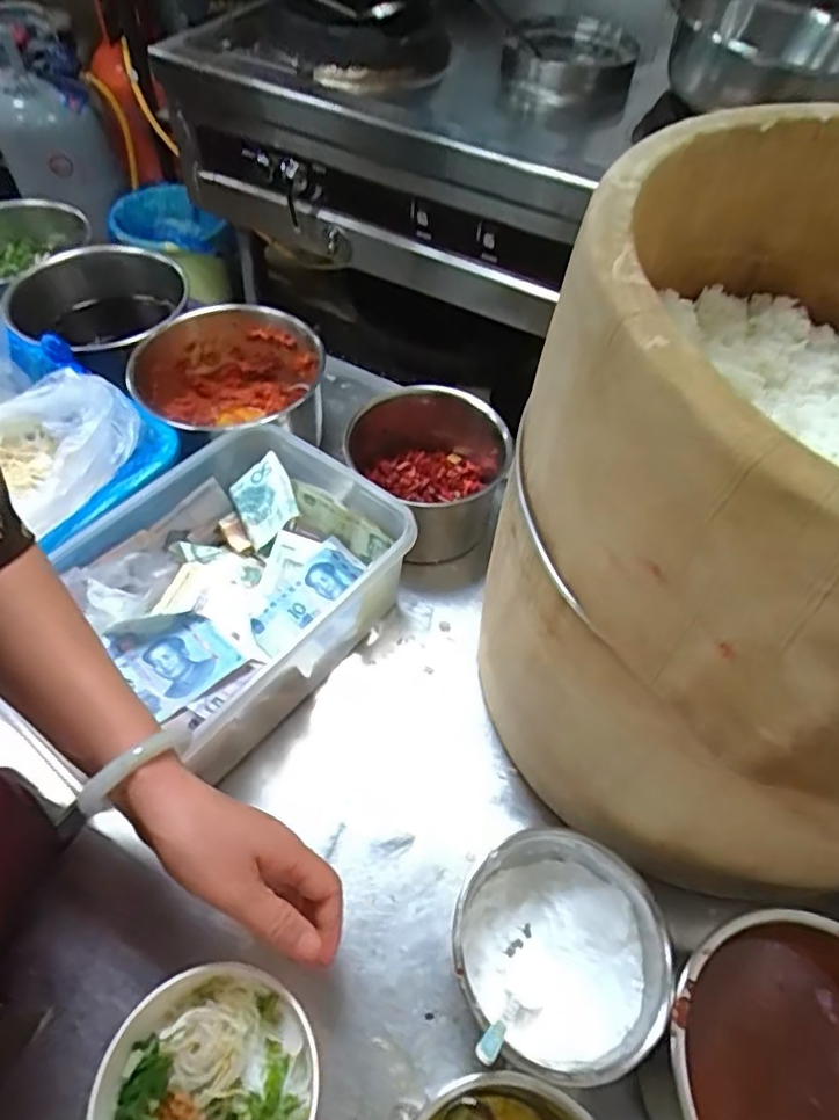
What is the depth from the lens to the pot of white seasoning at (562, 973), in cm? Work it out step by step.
Edge pixels: (562, 829), (562, 1088)
Real size parallel to the image plane: about 17.0 cm
Size in the image = 1088 - 829 = 259 px
Focal length: about 660 px
Depth = focal length * real size / size in the image = 660 * 17.0 / 259 = 43.3 cm
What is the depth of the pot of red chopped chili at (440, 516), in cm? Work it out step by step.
Edge pixels: (428, 385), (428, 566)
Real size parallel to the image plane: about 18.3 cm
Size in the image = 566 - 385 = 181 px
Depth = focal length * real size / size in the image = 660 * 18.3 / 181 = 66.7 cm
